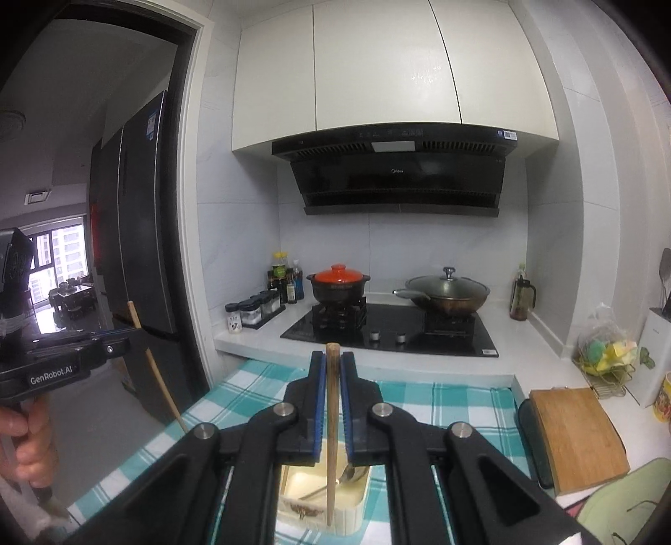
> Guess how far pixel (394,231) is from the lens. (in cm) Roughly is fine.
That's 115 cm.
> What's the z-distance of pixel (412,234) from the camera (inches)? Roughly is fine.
The camera is 44 in from pixel (412,234).
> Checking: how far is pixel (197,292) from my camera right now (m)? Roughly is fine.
The depth is 0.81 m.
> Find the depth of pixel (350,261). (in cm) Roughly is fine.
Its depth is about 126 cm.
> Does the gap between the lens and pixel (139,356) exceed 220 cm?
No.
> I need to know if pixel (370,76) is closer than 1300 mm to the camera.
Yes.
